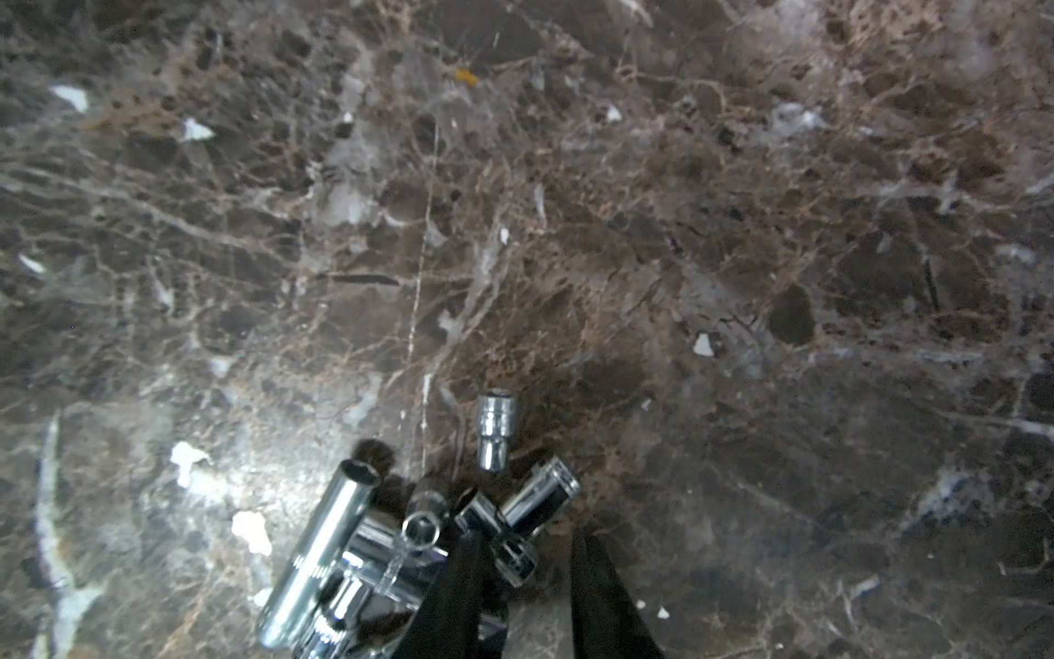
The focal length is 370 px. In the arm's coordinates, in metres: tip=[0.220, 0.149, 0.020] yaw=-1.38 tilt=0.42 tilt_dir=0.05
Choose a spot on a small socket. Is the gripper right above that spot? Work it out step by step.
Small socket: at (516, 556)
Spot straight below the gripper: (522, 534)
Offset right in the picture ≈ -0.002 m
Offset up in the picture ≈ -0.006 m
Picture right, in the arm's axes = (cos(yaw), sin(yaw)) = (cos(-1.38), sin(-1.38)) = (0.190, -0.982)
Picture up, in the arm's axes = (-sin(yaw), cos(yaw)) = (0.982, 0.190)
Move = offset right * picture right + offset up * picture up = -0.002 * (0.190, -0.982) + (-0.006) * (0.982, 0.190) = (-0.006, 0.001) m
New position = tip + move = (0.220, 0.149) + (-0.006, 0.001) = (0.214, 0.150) m
Distance to move = sqrt((-0.006)^2 + 0.001^2) = 0.006 m
Lined up (within 0.02 m)? 0.006 < 0.02, so yes
